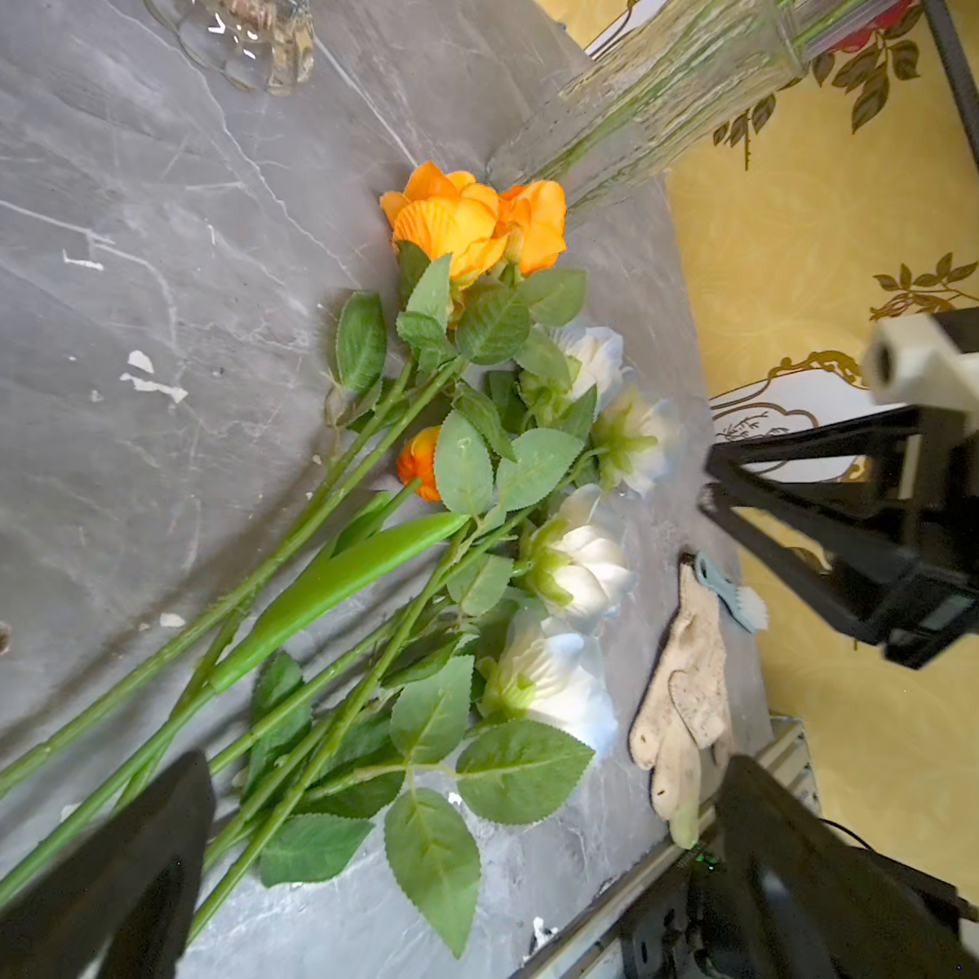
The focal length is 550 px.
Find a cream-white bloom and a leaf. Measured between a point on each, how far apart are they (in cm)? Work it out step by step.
Cream-white bloom: pixel (548, 675), depth ≈ 27.0 cm
Leaf: pixel (434, 854), depth ≈ 21.0 cm
Difference across the image ≈ 7.0 cm
Depth difference = 27.0 − 21.0 = 6.0 cm
Total distance = √(difference across the image² + depth difference²) = √(7.0² + 6.0²) = 9.2 cm
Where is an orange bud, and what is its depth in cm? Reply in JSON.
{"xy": [418, 454], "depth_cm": 28.0}
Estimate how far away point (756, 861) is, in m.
0.08
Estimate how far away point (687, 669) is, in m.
0.45
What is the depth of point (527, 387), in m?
0.35
